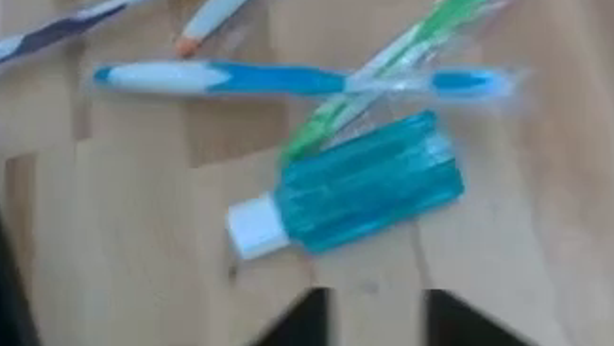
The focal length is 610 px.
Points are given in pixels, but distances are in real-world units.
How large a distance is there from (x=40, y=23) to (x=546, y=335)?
271 mm

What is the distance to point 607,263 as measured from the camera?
227 mm

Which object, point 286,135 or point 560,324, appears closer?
point 560,324

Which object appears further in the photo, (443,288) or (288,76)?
(288,76)

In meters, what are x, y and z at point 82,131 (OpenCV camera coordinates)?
(-0.103, -0.019, 0.285)

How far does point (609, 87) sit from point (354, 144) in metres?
0.11

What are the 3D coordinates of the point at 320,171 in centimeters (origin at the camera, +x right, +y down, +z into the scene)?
(0.5, 0.0, 23.7)

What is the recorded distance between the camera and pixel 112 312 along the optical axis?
254 millimetres

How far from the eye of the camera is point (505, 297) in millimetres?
230

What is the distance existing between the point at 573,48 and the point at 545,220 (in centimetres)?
7.6

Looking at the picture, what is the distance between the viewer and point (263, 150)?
266 millimetres

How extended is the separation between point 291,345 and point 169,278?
0.18 meters

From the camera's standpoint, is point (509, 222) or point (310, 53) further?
point (310, 53)

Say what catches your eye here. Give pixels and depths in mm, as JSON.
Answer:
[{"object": "tube", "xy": [348, 190], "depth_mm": 234}]

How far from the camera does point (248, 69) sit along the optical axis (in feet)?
0.86

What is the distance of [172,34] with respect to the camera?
11.55 inches

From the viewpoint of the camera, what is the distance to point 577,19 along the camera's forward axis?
26.1 centimetres

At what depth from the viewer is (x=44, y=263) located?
26.6 centimetres
